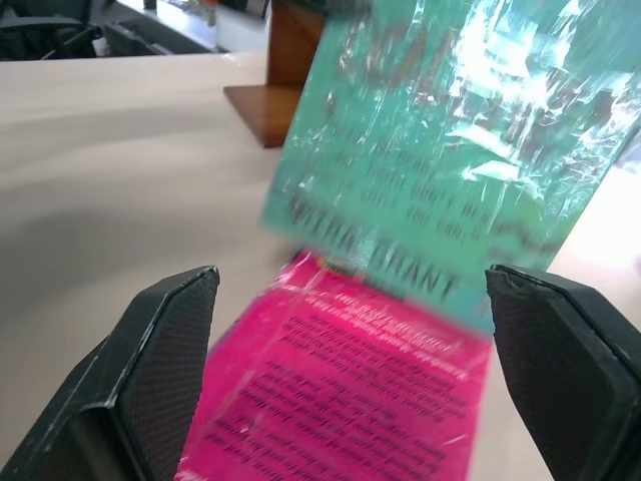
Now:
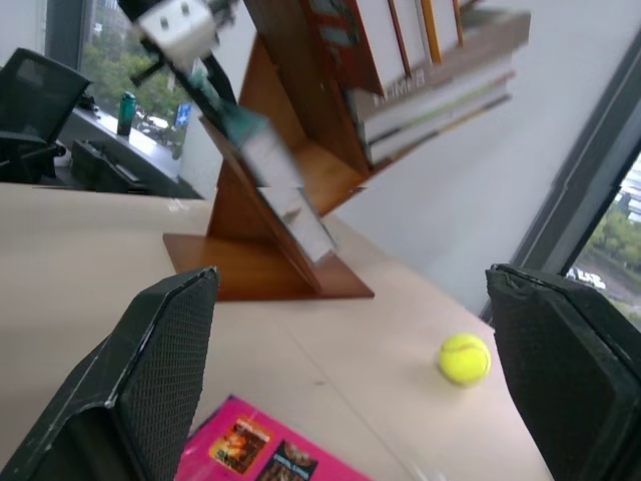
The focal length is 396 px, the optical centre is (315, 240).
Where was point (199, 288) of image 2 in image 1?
on the gripper
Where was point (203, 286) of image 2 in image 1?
on the gripper
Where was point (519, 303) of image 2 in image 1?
on the gripper
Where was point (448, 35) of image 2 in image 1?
out of view
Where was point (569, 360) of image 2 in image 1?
on the gripper
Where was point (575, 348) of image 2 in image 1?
on the gripper
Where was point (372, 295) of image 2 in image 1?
hidden
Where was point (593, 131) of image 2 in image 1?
out of view
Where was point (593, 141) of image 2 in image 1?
out of view
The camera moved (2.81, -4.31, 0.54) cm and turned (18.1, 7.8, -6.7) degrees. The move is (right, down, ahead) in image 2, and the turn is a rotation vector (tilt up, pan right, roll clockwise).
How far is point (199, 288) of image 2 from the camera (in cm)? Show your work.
In image 1: it moves with the camera, so can't triangulate
Depth: about 9.0 cm
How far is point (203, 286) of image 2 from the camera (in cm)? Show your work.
In image 1: it moves with the camera, so can't triangulate
Depth: about 9.3 cm
